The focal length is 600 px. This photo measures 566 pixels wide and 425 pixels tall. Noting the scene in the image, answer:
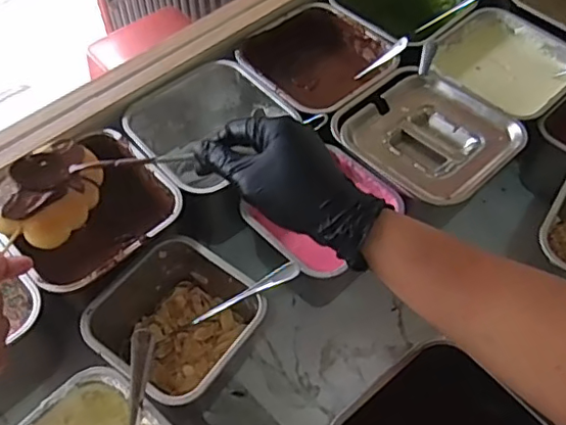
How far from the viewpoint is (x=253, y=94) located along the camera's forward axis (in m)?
0.61

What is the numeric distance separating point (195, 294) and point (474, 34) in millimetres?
414

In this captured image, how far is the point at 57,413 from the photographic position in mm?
446

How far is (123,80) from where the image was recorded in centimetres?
57.6

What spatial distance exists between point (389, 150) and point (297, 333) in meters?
0.19

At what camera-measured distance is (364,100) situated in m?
0.58

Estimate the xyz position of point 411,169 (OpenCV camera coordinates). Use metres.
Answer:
(0.116, -0.039, 0.543)

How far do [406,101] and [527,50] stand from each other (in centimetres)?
17.7

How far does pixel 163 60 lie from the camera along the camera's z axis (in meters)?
0.60

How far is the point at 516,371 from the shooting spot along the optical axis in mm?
366

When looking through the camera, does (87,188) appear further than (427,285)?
Yes

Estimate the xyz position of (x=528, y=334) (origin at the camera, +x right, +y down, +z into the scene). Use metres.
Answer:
(0.146, 0.073, 0.357)

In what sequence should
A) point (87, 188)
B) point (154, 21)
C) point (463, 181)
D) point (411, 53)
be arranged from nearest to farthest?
1. point (87, 188)
2. point (463, 181)
3. point (411, 53)
4. point (154, 21)

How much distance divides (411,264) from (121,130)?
317 mm

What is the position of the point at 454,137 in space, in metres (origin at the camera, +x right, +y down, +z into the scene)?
(0.162, -0.071, 0.567)

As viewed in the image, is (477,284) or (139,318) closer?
(477,284)

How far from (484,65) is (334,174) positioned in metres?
0.34

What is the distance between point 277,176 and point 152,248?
0.556ft

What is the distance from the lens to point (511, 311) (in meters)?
0.36

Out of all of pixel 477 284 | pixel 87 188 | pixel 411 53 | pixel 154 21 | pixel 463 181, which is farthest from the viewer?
pixel 154 21

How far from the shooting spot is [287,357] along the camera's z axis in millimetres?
550

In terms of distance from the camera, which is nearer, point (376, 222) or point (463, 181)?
point (376, 222)

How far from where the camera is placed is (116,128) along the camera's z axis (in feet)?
1.84
